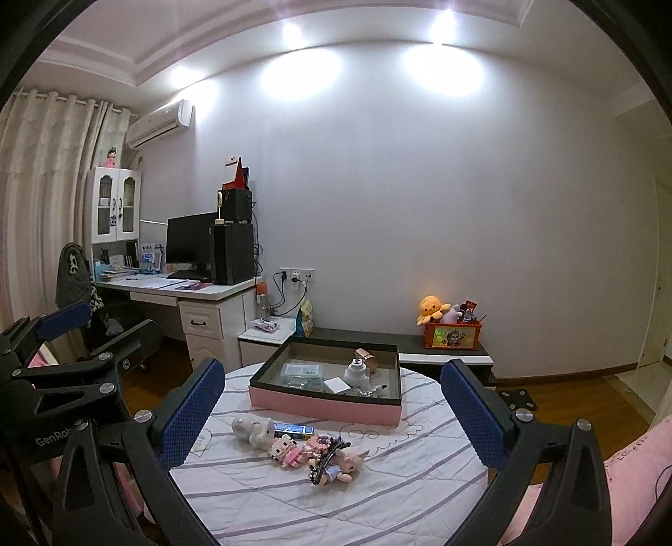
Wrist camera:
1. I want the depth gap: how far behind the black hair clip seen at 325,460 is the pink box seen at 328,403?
Around 12.7 cm.
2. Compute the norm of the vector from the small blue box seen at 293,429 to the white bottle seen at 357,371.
Around 18.3 cm.
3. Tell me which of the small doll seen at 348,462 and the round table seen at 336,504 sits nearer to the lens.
The round table.
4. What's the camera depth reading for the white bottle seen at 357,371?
Around 50.0 cm.
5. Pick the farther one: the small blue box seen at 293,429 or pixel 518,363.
Pixel 518,363.
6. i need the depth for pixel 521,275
Around 133.1 cm.
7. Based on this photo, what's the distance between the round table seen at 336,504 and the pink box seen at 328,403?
Around 18.5 cm.
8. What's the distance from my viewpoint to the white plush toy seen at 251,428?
Around 32.7 cm.
